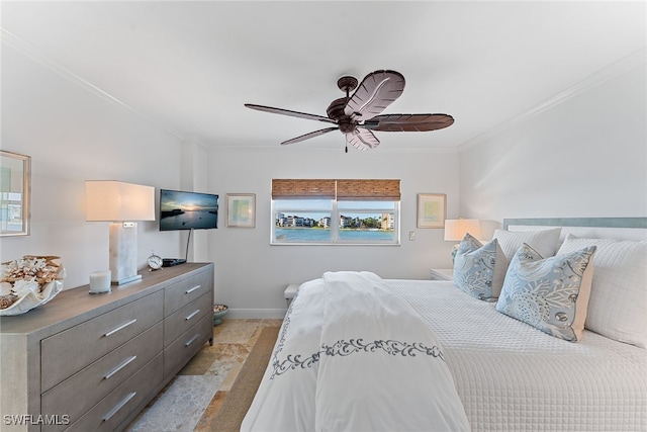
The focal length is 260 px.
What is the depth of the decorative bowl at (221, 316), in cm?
343.0
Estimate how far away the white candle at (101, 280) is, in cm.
170.6
